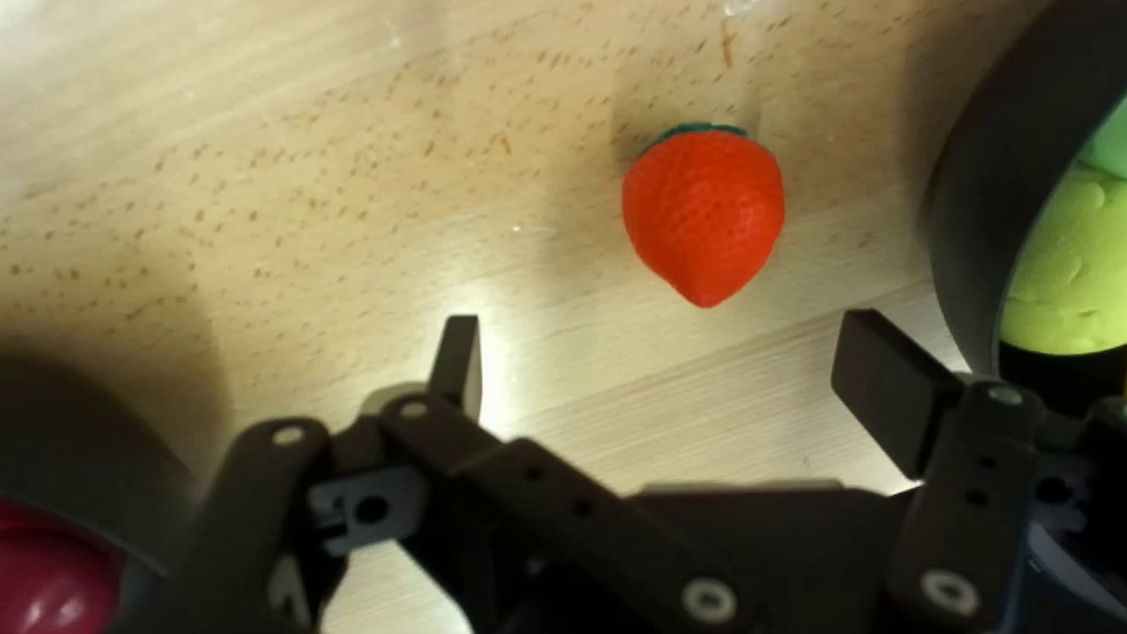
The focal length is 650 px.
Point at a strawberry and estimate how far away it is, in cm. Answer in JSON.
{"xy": [703, 210], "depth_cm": 16.2}
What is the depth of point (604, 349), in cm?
22.4
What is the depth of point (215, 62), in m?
0.166
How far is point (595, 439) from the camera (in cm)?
24.3
